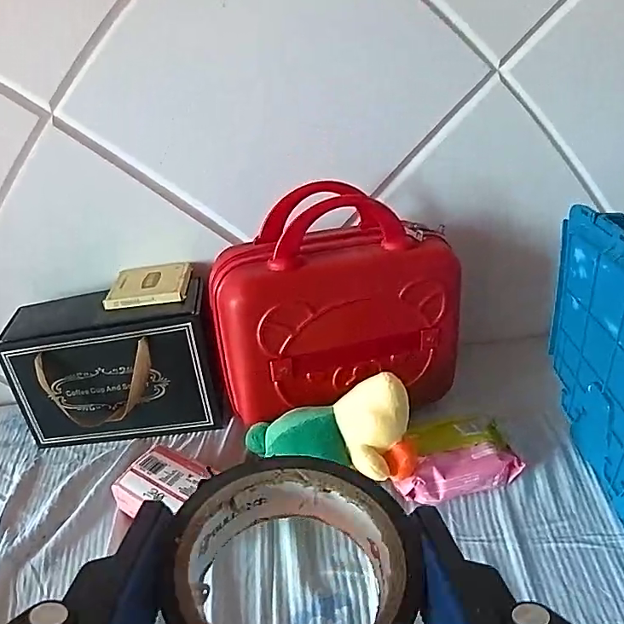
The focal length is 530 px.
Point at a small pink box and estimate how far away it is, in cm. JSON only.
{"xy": [158, 476], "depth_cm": 56.4}
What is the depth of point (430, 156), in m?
0.639
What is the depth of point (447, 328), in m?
0.612
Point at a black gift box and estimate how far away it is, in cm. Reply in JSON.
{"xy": [110, 370], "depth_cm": 63.1}
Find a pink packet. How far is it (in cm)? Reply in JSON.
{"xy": [465, 465], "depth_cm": 55.2}
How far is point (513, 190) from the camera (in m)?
0.669
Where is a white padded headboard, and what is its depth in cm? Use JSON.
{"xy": [251, 59], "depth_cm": 55.2}
